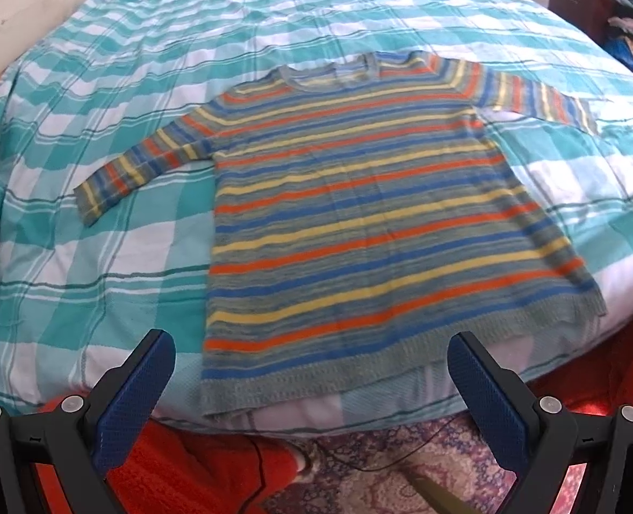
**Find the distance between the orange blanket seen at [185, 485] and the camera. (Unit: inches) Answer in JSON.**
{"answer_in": 7.9}

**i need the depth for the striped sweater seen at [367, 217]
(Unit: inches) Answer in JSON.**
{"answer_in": 13.3}

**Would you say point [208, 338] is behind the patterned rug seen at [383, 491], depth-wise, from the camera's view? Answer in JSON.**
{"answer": false}

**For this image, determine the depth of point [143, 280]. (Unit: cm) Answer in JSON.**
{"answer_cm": 33.0}

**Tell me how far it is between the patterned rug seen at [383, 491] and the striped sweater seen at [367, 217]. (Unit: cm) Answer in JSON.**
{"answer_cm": 58.8}

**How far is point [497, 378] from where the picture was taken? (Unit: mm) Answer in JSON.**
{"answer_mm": 76}

